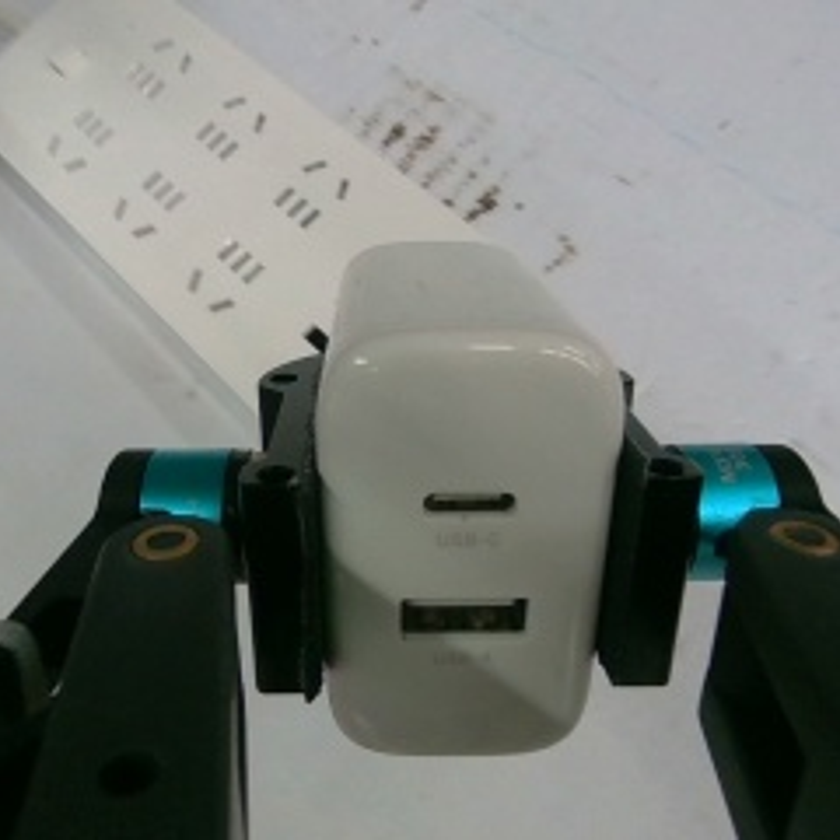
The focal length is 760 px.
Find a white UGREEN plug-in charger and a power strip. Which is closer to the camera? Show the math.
White UGREEN plug-in charger: at (470, 393), depth ≈ 8.0 cm
Power strip: at (222, 194), depth ≈ 25.1 cm
Compare the depths: 8.0 < 25.1
Closer: white UGREEN plug-in charger
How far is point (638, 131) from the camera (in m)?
0.261
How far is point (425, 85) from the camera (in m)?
0.283
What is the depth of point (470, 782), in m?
0.210
